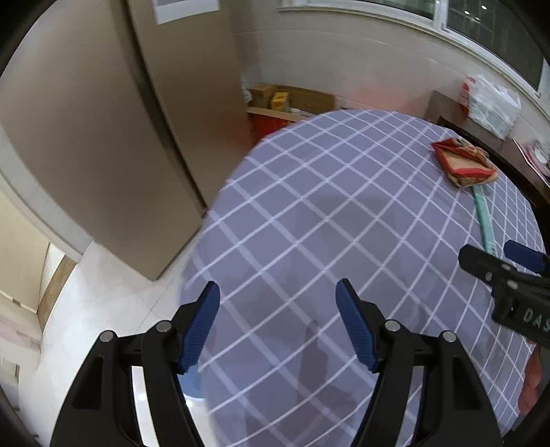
**Question:** Tell me how far into the scene the spot at pixel (153, 170) sits, measured from the camera. I need it in metres.
**Answer:** 0.646

**Question:** closest to cam between the spot at pixel (384, 323) and the spot at pixel (128, 277)?
**Answer:** spot at pixel (384, 323)

**Question:** Does the spot at pixel (433, 309) or the spot at pixel (367, 315) sit farther from the camera?
**Answer:** spot at pixel (433, 309)

**Question:** Can you see whether the spot at pixel (171, 261) or the spot at pixel (109, 246) is farther from the camera?
**Answer:** spot at pixel (171, 261)

